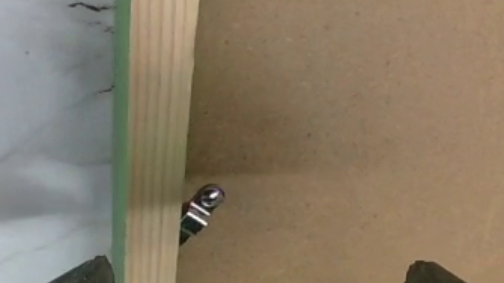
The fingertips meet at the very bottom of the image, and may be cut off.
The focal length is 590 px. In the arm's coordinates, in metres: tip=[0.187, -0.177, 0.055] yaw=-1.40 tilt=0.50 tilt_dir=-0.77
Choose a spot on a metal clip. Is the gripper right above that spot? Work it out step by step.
Metal clip: pixel (211, 194)
Going straight down, the gripper lands at: (217, 203)
Gap right in the picture ≈ -0.001 m
Gap up in the picture ≈ 0.003 m
Picture right, in the arm's axes = (cos(yaw), sin(yaw)) = (cos(-1.40), sin(-1.40)) = (0.170, -0.985)
Picture up, in the arm's axes = (-sin(yaw), cos(yaw)) = (0.985, 0.170)
Move = gap right × picture right + gap up × picture up = -0.001 × (0.170, -0.985) + 0.003 × (0.985, 0.170) = (0.003, 0.001) m
New position = tip + move = (0.187, -0.177) + (0.003, 0.001) = (0.190, -0.176) m
Distance to move = √(0.003² + 0.001²) = 0.003 m
Lined up (within 0.02 m)? 0.003 < 0.02, so yes
